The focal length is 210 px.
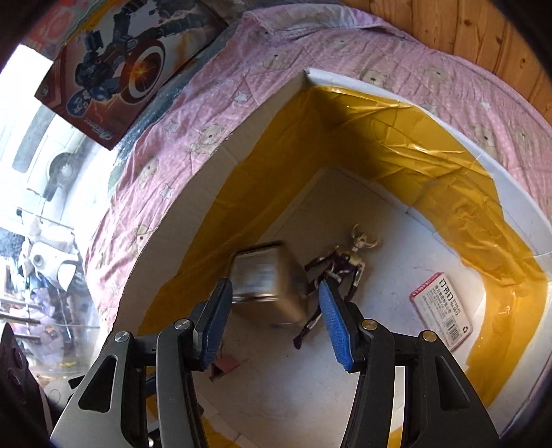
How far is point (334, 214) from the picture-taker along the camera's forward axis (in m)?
0.19

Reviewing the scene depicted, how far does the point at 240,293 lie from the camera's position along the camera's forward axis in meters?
0.13

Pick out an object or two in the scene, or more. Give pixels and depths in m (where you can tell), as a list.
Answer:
- clip (224, 367): 0.188 m
- blurred tin (265, 279): 0.133 m
- box (510, 186)

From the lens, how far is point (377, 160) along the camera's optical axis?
0.443ft

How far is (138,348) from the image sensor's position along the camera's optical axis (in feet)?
0.20

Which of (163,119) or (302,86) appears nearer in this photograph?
(302,86)

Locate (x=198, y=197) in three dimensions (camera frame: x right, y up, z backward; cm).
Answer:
(-4.3, 1.8, -11.5)

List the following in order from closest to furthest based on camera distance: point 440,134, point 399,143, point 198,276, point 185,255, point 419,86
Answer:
1. point 440,134
2. point 399,143
3. point 185,255
4. point 198,276
5. point 419,86

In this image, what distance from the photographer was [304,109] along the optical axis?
4.97 inches

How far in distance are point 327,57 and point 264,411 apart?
0.49 m

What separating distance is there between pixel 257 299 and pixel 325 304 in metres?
0.04

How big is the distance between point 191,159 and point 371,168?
0.24m

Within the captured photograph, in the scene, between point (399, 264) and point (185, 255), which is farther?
point (399, 264)

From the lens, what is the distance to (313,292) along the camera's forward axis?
17.9cm

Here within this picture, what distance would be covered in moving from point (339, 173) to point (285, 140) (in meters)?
0.08

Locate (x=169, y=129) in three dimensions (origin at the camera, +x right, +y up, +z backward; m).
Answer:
(-0.178, 0.170, -0.306)

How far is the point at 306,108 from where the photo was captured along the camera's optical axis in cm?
12.6

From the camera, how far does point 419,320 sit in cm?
14.3
